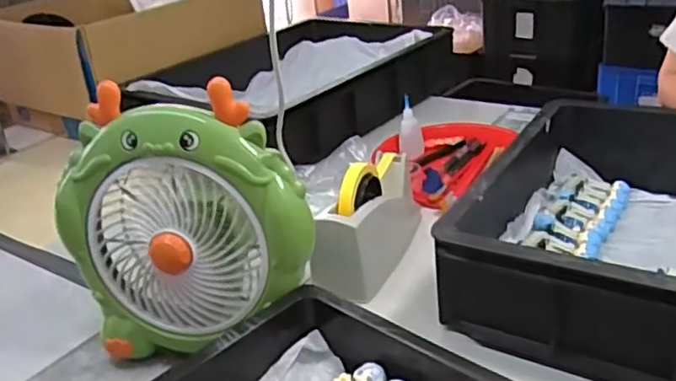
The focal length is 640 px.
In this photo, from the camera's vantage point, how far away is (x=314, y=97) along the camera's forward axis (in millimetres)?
1029

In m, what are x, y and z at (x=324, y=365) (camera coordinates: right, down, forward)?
(-0.012, 0.157, 0.578)

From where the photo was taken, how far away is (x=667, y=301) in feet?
1.692

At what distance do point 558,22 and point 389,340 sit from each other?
2.065 meters

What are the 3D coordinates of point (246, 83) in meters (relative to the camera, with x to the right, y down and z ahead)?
(-0.204, -0.238, 1.435)

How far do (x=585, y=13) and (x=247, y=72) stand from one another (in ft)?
4.575

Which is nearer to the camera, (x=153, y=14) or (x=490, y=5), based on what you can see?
(x=153, y=14)

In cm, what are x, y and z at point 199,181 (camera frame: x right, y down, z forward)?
(-12.5, -0.8, 58.1)

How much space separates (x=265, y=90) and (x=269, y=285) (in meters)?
0.913

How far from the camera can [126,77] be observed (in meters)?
1.222

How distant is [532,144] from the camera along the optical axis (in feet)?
2.550

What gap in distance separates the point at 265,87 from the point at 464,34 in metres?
1.472

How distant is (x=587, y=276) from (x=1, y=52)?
137.0cm

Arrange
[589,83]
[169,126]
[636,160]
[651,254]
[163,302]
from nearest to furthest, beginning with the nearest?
[169,126]
[163,302]
[651,254]
[636,160]
[589,83]

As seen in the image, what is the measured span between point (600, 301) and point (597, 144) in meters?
0.343

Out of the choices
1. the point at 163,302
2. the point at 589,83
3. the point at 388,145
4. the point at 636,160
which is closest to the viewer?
the point at 163,302

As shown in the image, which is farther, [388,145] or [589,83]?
[589,83]

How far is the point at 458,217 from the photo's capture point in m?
0.636

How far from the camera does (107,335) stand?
669mm

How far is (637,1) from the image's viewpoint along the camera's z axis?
6.651ft

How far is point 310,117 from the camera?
40.69 inches

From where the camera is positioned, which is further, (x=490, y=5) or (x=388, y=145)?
(x=490, y=5)

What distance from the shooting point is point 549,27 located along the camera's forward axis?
2.339 metres
